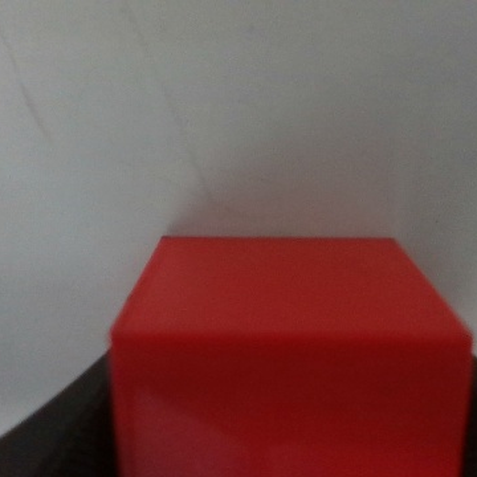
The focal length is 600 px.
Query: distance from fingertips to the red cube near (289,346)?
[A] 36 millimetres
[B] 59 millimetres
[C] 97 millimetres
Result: [A] 36 millimetres
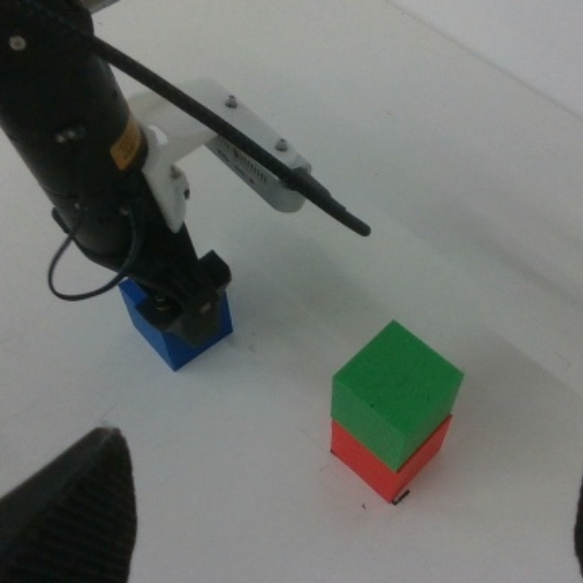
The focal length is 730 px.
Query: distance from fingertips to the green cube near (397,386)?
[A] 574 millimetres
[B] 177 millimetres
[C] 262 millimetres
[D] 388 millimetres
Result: [C] 262 millimetres
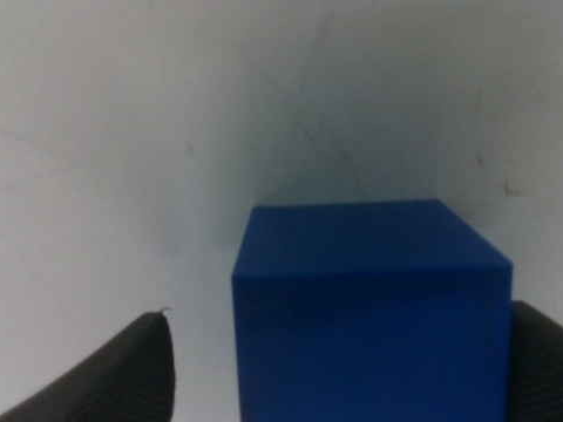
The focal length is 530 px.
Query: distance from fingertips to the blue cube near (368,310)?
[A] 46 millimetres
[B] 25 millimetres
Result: [B] 25 millimetres
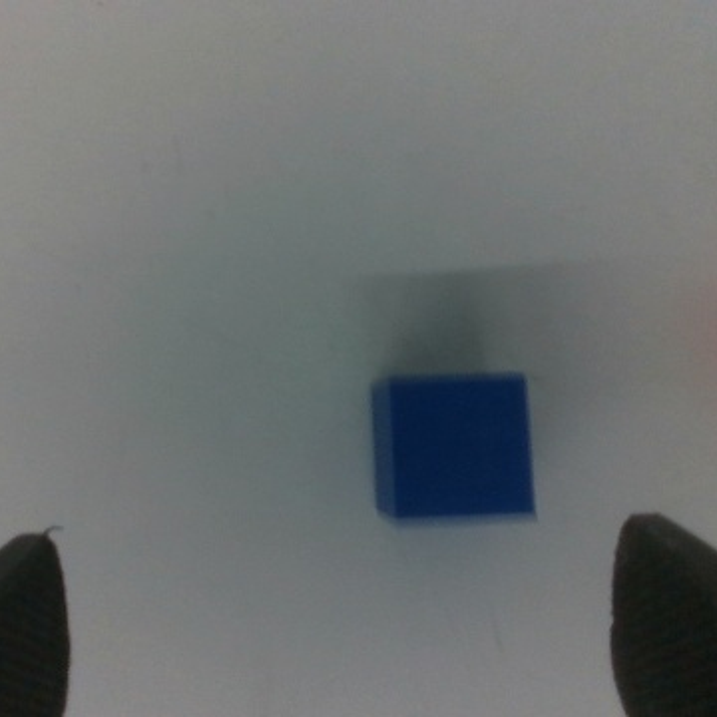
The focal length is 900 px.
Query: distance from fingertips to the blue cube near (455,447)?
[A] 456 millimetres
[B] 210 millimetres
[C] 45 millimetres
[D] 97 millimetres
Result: [B] 210 millimetres
